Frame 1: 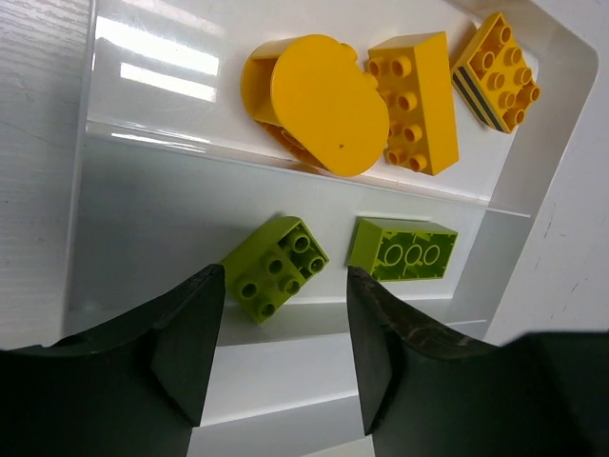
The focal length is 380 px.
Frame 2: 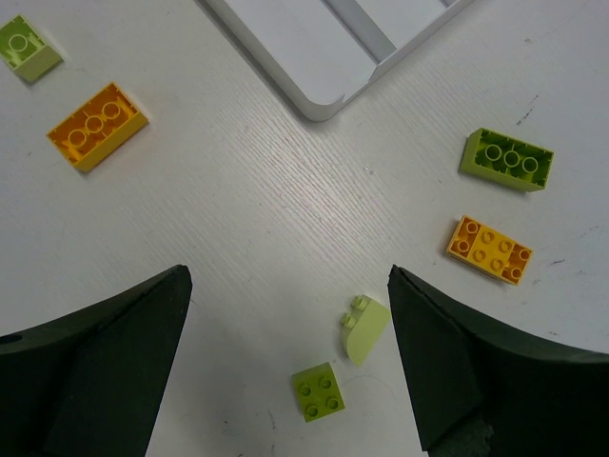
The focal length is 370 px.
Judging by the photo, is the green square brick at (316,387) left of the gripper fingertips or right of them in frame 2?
right
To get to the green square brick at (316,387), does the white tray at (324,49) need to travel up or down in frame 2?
down
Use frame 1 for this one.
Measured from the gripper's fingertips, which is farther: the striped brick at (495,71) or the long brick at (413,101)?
striped brick
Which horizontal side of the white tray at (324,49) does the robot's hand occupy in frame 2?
left
